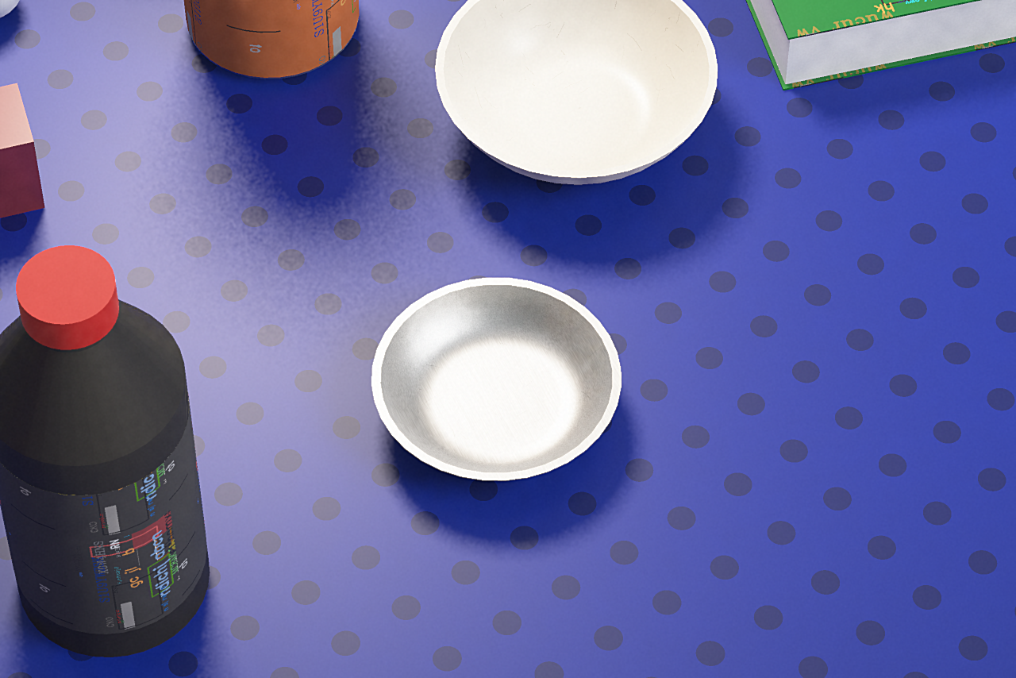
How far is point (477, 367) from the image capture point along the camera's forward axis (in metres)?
1.228

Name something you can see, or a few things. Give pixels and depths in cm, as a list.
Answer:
- bottle (98, 463): 107.1 cm

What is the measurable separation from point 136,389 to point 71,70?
276 millimetres

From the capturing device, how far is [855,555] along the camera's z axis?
1187mm

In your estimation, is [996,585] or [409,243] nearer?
[996,585]

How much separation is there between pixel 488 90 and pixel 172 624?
256 mm

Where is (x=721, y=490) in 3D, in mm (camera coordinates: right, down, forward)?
(74, 52, 1202)

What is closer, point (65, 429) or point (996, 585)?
point (65, 429)

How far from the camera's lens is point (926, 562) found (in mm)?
1185

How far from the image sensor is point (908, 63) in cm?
131.7

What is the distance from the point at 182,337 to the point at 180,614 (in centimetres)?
12.2

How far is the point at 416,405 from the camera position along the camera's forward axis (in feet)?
3.993

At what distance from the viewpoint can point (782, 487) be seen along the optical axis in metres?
1.203

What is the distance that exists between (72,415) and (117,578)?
0.081m

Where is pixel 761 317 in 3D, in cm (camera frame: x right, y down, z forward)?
(9.1, -0.8, 124.7)

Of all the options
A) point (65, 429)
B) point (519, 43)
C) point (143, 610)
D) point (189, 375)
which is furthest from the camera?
point (519, 43)

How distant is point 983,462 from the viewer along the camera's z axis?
1210 millimetres

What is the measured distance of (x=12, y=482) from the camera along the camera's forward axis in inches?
43.04
